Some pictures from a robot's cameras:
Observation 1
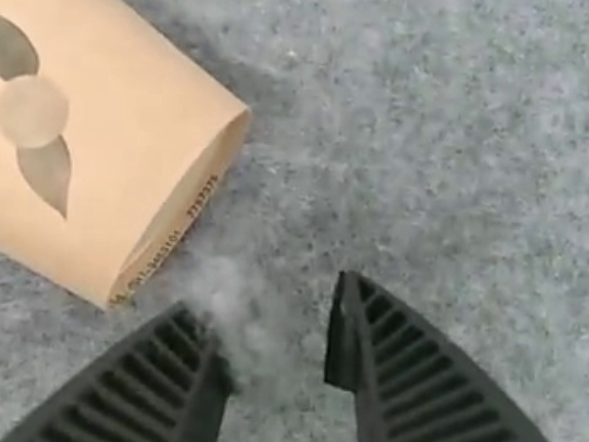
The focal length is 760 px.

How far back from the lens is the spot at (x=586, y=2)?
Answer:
226 millimetres
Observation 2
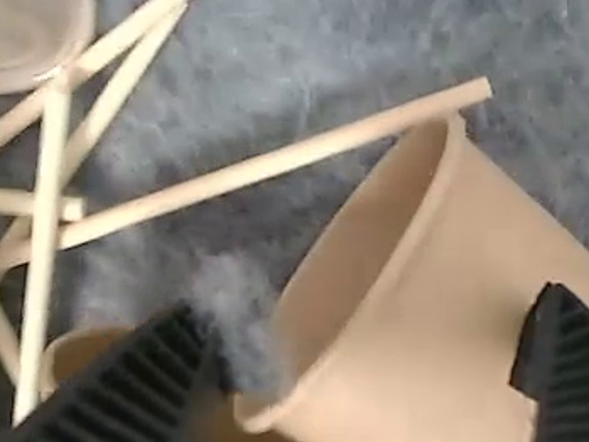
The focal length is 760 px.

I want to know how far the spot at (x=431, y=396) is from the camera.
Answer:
123 millimetres
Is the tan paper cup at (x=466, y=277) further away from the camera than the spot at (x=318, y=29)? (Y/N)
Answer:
N
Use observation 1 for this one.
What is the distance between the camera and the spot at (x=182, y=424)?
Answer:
103 millimetres
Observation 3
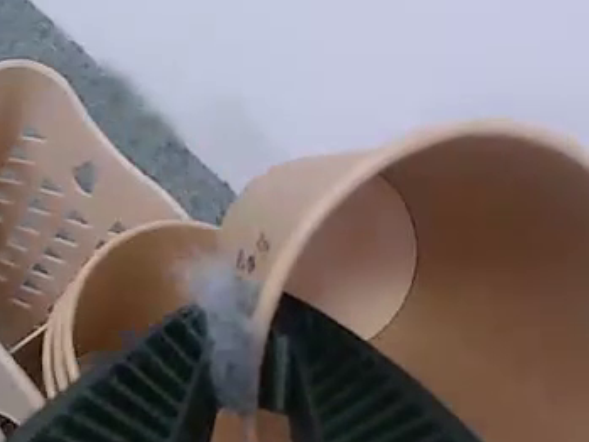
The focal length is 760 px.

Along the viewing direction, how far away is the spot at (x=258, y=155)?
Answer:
453 millimetres
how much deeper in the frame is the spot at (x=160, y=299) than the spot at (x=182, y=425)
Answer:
160 millimetres
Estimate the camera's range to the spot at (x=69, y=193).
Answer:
281 millimetres
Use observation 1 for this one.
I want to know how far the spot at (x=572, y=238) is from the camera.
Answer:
201 millimetres
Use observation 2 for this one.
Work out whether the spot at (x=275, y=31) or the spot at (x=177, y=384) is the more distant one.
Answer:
the spot at (x=275, y=31)
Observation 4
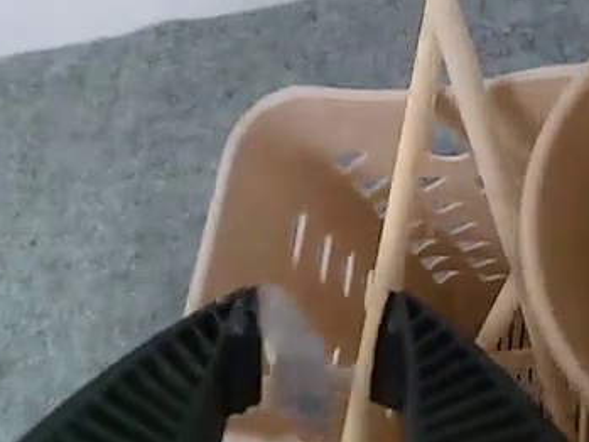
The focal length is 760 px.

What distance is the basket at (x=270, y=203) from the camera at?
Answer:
188 millimetres
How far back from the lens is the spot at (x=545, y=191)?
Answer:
112 millimetres
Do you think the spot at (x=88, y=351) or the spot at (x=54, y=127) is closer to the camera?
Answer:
the spot at (x=88, y=351)
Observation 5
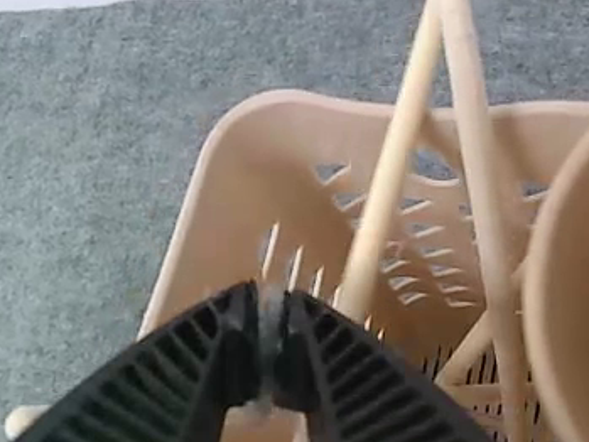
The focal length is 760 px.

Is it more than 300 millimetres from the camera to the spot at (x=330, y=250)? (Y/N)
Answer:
N
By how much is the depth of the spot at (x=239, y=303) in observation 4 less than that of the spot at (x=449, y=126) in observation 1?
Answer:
85 millimetres
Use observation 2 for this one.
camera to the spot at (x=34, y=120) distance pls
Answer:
198 millimetres
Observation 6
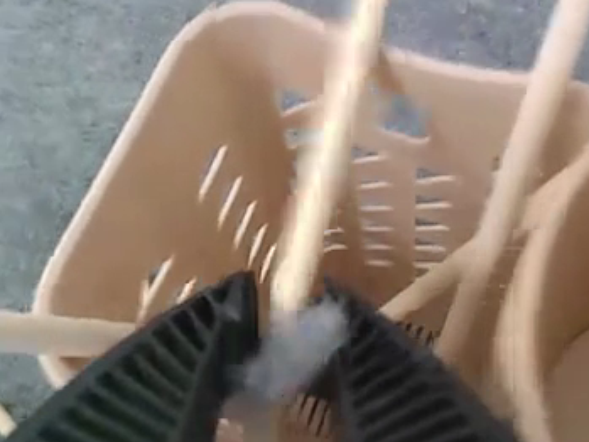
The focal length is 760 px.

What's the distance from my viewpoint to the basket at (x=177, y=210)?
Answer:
165 millimetres
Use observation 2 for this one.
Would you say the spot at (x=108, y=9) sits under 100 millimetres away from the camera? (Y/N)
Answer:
N
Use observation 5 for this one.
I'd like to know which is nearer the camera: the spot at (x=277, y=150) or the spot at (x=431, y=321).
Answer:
the spot at (x=277, y=150)
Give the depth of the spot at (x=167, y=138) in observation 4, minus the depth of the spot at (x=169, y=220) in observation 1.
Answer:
230 millimetres
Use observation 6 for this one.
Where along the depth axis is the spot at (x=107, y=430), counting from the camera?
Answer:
94 millimetres
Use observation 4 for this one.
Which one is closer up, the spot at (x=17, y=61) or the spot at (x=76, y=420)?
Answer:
the spot at (x=76, y=420)
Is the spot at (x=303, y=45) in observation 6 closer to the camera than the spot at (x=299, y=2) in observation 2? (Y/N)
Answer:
Y
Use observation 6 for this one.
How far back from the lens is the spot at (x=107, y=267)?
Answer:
145 millimetres
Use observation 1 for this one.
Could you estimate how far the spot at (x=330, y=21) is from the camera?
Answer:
217 millimetres
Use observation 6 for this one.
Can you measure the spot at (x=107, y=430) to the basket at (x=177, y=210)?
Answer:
76 millimetres
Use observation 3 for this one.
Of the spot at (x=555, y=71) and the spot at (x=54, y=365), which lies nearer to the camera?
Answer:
the spot at (x=54, y=365)
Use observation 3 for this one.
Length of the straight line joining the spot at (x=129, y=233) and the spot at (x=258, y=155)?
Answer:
233 millimetres
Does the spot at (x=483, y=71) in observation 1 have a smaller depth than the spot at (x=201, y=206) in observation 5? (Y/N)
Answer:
N
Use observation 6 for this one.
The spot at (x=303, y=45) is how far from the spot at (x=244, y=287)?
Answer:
54 millimetres
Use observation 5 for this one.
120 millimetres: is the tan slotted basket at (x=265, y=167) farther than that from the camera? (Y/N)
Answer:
Y
